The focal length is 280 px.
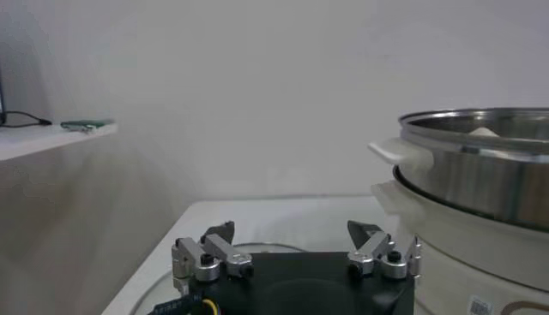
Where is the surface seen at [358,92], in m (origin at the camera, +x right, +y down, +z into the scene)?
(0.184, -0.152, 0.633)

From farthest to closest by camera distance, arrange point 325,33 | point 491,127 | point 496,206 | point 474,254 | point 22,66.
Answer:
point 22,66 → point 325,33 → point 491,127 → point 474,254 → point 496,206

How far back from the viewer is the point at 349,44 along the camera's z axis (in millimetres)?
608

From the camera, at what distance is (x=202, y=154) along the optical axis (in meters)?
0.687

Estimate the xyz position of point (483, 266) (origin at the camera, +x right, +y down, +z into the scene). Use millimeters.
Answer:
(186, 96, 252)

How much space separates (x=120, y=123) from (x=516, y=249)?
74.7cm

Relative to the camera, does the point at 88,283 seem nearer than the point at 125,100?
No

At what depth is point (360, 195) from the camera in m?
0.688

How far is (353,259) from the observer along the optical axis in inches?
6.38

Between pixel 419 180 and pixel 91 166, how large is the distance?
2.443 ft

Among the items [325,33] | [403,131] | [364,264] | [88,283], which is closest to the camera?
[364,264]

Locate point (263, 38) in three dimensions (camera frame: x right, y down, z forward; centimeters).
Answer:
(-2.9, -26.7, 61.3)

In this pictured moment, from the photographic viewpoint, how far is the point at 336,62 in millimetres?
619

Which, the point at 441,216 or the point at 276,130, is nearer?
the point at 441,216

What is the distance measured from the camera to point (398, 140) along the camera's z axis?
33.0 cm

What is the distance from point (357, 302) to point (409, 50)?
0.614m

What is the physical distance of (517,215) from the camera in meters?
0.222

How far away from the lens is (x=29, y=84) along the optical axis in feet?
2.170

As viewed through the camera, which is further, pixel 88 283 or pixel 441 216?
pixel 88 283

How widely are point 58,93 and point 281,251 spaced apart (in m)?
0.643

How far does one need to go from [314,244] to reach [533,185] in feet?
1.103

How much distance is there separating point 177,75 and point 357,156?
1.498 ft

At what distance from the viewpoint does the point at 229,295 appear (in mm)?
142
